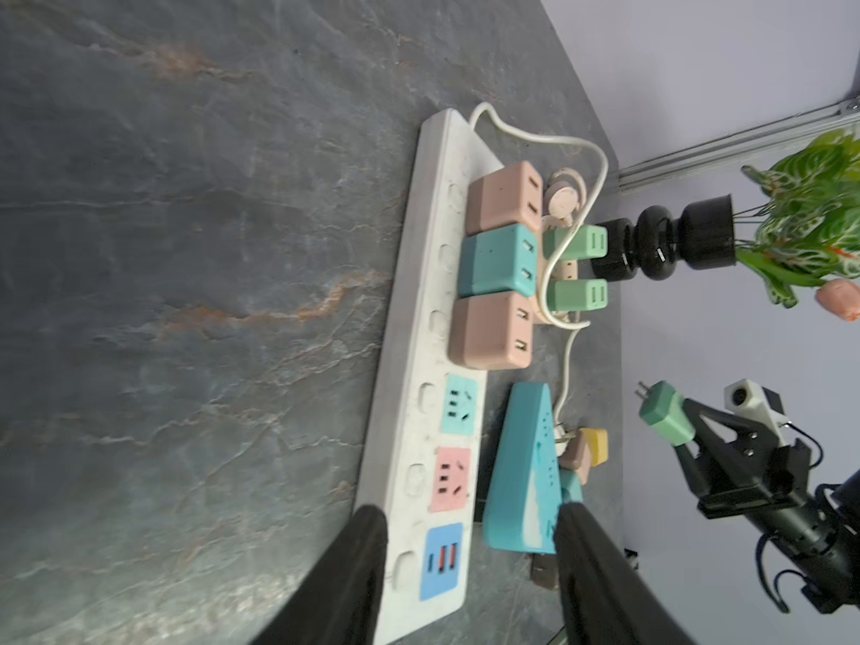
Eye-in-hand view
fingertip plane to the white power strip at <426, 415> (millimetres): 100
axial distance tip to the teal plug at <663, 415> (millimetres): 212
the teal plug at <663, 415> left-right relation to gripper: right
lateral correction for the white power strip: left
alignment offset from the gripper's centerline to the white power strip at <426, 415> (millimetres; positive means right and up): (-22, -53)
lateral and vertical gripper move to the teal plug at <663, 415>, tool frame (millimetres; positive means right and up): (193, -150)
